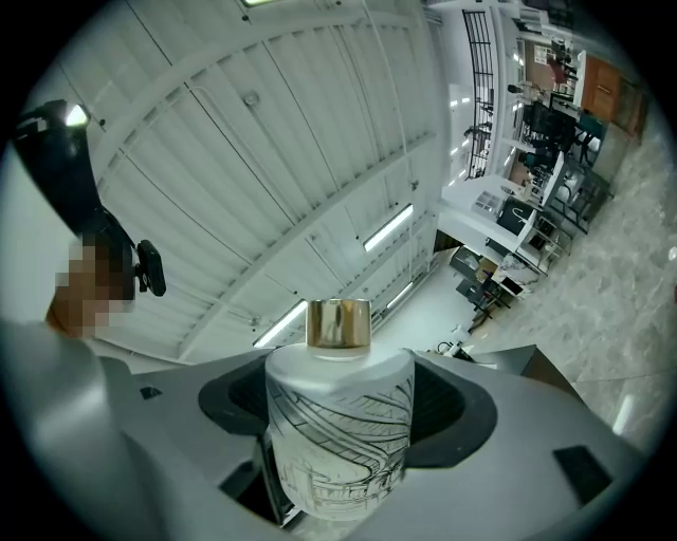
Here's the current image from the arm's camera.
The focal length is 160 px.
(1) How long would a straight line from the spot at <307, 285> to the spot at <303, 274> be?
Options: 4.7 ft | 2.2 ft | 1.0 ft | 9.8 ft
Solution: 1.0 ft
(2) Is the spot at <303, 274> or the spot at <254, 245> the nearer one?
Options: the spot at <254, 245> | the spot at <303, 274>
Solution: the spot at <254, 245>
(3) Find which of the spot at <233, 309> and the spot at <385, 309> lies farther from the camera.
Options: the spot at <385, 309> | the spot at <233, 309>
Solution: the spot at <385, 309>
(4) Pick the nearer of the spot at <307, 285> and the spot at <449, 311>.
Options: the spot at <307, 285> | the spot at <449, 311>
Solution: the spot at <307, 285>
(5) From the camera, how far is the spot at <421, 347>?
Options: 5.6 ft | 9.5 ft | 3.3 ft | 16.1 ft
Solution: 16.1 ft
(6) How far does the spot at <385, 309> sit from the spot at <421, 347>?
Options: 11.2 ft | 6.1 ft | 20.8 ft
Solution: 6.1 ft
